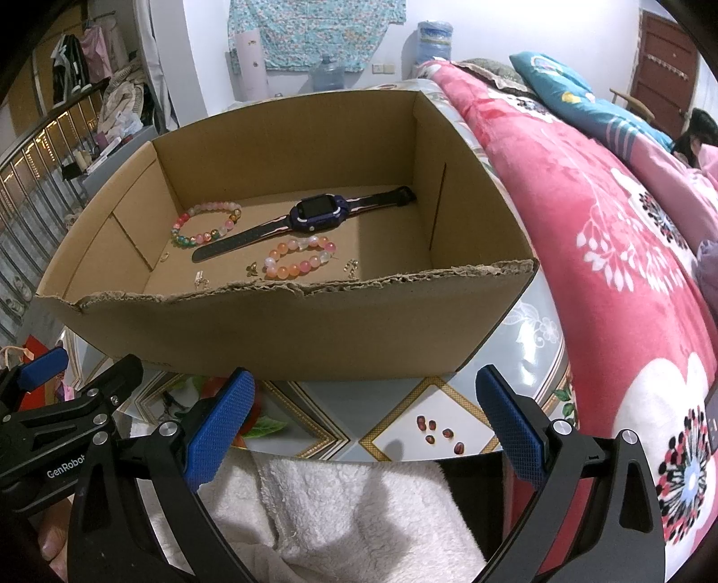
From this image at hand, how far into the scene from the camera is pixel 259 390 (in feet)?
0.55

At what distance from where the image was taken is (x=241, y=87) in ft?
4.84

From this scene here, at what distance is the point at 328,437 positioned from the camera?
15.3 centimetres

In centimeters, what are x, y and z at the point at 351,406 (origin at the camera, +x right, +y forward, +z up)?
(-1.0, 16.3, -6.9)

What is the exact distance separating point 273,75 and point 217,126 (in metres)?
2.09

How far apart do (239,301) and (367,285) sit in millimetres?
43

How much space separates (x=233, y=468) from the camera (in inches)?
5.65

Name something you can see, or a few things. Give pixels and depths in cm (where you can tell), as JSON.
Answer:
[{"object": "white fluffy cloth", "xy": [341, 516], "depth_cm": 13.5}, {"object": "open cardboard box", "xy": [278, 332], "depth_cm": 10.7}, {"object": "smaller pink-orange bead bracelet", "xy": [299, 258]}, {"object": "multicoloured bead bracelet", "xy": [205, 224]}, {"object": "pink floral blanket", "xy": [619, 233]}, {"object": "dark smartwatch", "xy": [310, 214], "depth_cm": 23.9}]

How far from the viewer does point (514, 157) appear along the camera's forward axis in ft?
0.99

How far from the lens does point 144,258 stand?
216 millimetres

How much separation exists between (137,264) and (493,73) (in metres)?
0.88

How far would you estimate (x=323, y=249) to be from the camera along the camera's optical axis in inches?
9.14

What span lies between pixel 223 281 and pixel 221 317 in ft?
0.48

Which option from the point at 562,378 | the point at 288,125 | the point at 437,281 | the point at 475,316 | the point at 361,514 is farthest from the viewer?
the point at 288,125

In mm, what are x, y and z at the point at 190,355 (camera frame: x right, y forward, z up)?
(-102, 134, -35)

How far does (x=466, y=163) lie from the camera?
5.06 inches

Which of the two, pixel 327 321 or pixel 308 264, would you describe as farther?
pixel 308 264

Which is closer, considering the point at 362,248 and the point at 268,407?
the point at 268,407
